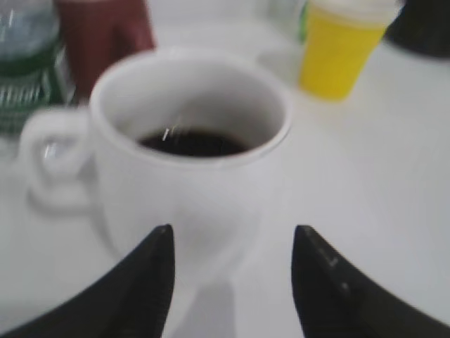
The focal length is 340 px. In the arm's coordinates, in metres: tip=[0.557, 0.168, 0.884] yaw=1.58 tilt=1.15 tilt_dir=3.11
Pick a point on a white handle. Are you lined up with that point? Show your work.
White handle: pixel (58, 188)
Going straight down, the gripper lands at: (218, 315)
Offset right in the picture ≈ -0.083 m
Offset up in the picture ≈ 0.047 m
Picture right, in the arm's axes = (cos(yaw), sin(yaw)) = (cos(1.58), sin(1.58)) = (-0.009, 1.000)
Picture up, in the arm's axes = (-sin(yaw), cos(yaw)) = (-1.000, -0.009)
Move = offset right * picture right + offset up * picture up = -0.083 * (-0.009, 1.000) + 0.047 * (-1.000, -0.009) = (-0.046, -0.083) m
Target = tip + move = (0.557, 0.168) + (-0.046, -0.083) = (0.511, 0.085) m
Distance to move = sqrt((-0.046)^2 + (-0.083)^2) = 0.095 m
Lined up (within 0.02 m)? 0.095 >= 0.02, so no
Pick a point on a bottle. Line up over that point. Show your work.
Bottle: pixel (35, 75)
Going straight down, the gripper lands at: (218, 315)
Offset right in the picture ≈ -0.101 m
Offset up in the picture ≈ 0.094 m
Picture right, in the arm's axes = (cos(yaw), sin(yaw)) = (cos(1.58), sin(1.58)) = (-0.009, 1.000)
Picture up, in the arm's axes = (-sin(yaw), cos(yaw)) = (-1.000, -0.009)
Move = offset right * picture right + offset up * picture up = -0.101 * (-0.009, 1.000) + 0.094 * (-1.000, -0.009) = (-0.093, -0.102) m
Target = tip + move = (0.557, 0.168) + (-0.093, -0.102) = (0.464, 0.066) m
Distance to move = sqrt((-0.093)^2 + (-0.102)^2) = 0.138 m
Lined up before moving (within 0.02 m)? 0.138 >= 0.02, so no
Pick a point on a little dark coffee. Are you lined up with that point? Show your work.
Little dark coffee: pixel (193, 144)
Going straight down, the gripper lands at: (218, 315)
Offset right in the picture ≈ -0.018 m
Offset up in the picture ≈ 0.078 m
Picture right, in the arm's axes = (cos(yaw), sin(yaw)) = (cos(1.58), sin(1.58)) = (-0.009, 1.000)
Picture up, in the arm's axes = (-sin(yaw), cos(yaw)) = (-1.000, -0.009)
Move = offset right * picture right + offset up * picture up = -0.018 * (-0.009, 1.000) + 0.078 * (-1.000, -0.009) = (-0.078, -0.019) m
Target = tip + move = (0.557, 0.168) + (-0.078, -0.019) = (0.479, 0.149) m
Distance to move = sqrt((-0.078)^2 + (-0.019)^2) = 0.080 m
Lined up (within 0.02 m)? 0.080 >= 0.02, so no
